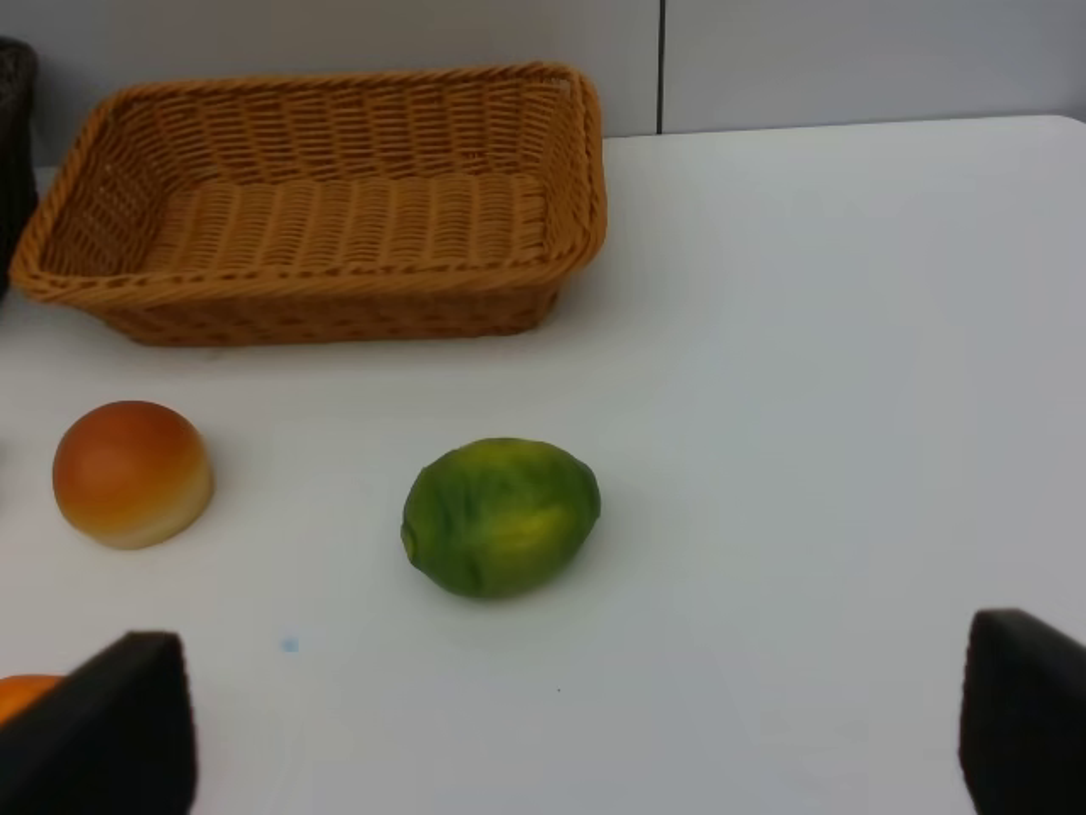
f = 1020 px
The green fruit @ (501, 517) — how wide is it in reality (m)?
0.079m.
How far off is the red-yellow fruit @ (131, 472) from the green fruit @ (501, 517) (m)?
0.164m.
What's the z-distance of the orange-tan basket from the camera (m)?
0.625m.
